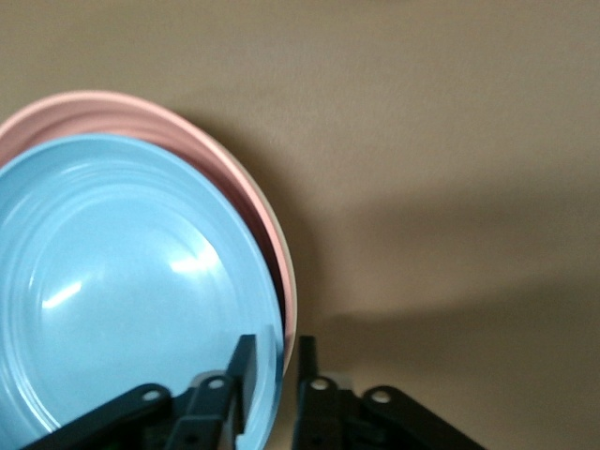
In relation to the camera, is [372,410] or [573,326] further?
[573,326]

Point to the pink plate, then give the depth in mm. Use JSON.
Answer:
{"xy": [141, 112], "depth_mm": 176}

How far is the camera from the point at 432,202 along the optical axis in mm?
177

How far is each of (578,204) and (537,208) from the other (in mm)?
17

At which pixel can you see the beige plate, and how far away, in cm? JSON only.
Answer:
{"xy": [291, 291], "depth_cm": 17.0}

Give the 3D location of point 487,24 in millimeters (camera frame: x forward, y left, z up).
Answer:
(162, -84, 91)

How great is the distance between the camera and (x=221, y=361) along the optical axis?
18.5 cm

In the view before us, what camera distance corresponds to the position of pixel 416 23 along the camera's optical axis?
16.9 cm

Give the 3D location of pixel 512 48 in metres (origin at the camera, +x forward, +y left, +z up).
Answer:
(0.161, -0.094, 0.080)

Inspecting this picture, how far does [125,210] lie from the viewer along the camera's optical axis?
0.189 meters

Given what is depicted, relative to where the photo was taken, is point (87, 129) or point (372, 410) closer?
point (372, 410)

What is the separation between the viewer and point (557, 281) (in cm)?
16.9

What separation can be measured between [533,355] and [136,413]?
177 millimetres

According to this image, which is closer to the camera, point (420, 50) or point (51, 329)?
point (420, 50)

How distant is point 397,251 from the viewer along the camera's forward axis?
18.4 centimetres

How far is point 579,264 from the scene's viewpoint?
16.6 centimetres

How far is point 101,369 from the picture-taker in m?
0.201

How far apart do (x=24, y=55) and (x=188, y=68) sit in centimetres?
11.0

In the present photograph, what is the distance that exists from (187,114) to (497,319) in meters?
0.194
